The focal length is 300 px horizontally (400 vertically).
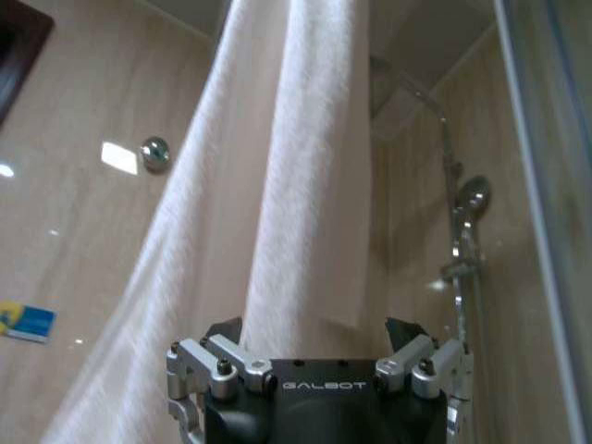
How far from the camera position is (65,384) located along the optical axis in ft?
2.636

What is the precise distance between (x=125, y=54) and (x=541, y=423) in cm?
149.7

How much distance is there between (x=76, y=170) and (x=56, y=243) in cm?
18.3

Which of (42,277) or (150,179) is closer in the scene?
(42,277)

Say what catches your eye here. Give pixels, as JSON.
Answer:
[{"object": "towel", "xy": [277, 184]}]

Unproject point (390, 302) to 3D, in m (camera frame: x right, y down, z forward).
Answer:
(0.339, 0.211, 1.120)

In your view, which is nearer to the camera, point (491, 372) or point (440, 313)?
point (491, 372)

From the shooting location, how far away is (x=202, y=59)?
4.058 ft

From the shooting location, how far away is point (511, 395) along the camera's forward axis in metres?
0.724

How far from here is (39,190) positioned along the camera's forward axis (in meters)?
0.900

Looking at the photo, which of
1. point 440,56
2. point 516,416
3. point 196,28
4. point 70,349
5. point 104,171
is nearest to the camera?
point 516,416

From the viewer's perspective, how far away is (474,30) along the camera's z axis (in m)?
1.024

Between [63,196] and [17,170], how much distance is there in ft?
0.423

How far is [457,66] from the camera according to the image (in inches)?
43.20

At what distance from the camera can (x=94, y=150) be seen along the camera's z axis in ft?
3.237

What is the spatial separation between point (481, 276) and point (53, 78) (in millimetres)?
1412

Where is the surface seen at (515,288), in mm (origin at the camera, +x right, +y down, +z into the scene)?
(542, 117, 756)

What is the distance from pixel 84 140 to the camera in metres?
0.983
